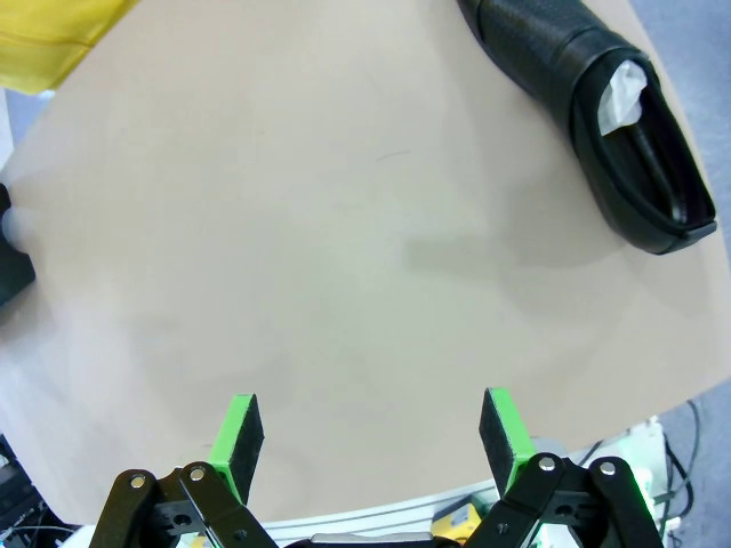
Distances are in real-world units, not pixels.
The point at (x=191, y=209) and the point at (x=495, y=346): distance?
approx. 296 mm
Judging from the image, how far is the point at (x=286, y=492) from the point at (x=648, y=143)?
approx. 469 mm
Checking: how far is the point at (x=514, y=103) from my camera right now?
approx. 277 mm
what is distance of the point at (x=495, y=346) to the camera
approx. 324 mm
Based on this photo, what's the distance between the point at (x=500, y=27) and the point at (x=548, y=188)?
approx. 124 mm
